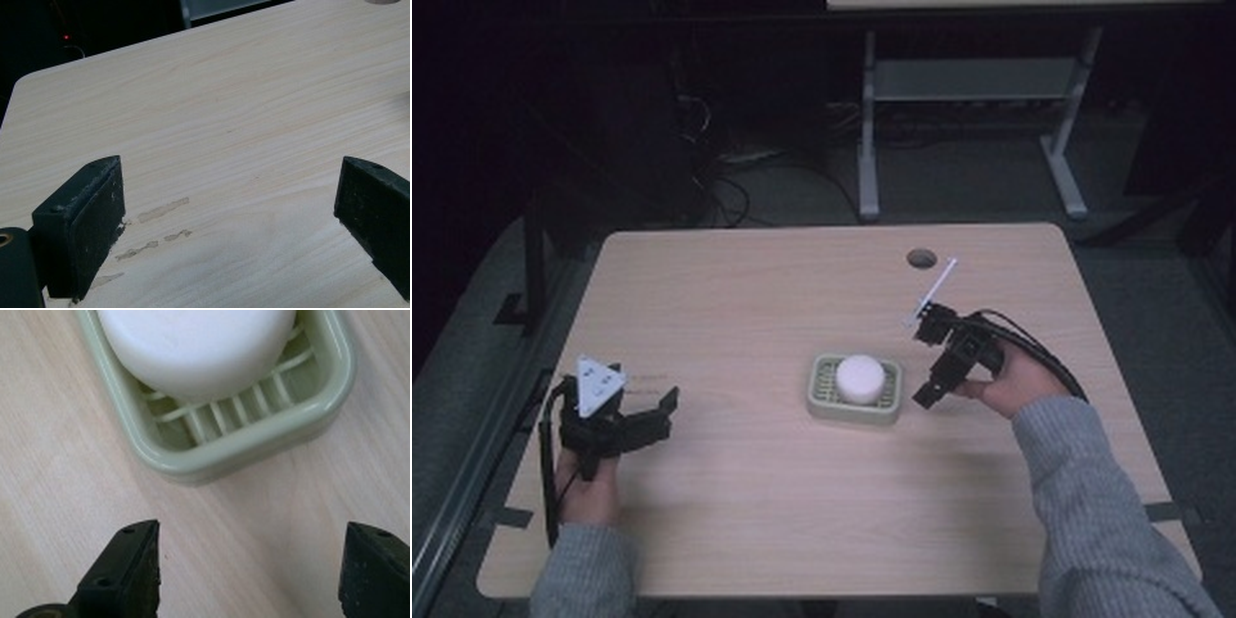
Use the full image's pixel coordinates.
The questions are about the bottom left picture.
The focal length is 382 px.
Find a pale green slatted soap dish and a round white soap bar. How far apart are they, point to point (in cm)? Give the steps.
Pale green slatted soap dish: pixel (255, 433), depth: about 13.2 cm
Round white soap bar: pixel (196, 345), depth: about 11.4 cm
Offset in the image plane: about 2.9 cm
Depth offset = 13.2 - 11.4 = 1.8 cm
Distance = sqrt(offset in the image plane^2 + depth offset^2) = sqrt(2.9^2 + 1.8^2) = 3.4 cm
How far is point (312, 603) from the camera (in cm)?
16.2
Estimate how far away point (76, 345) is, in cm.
17.1
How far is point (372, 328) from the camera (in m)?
0.157
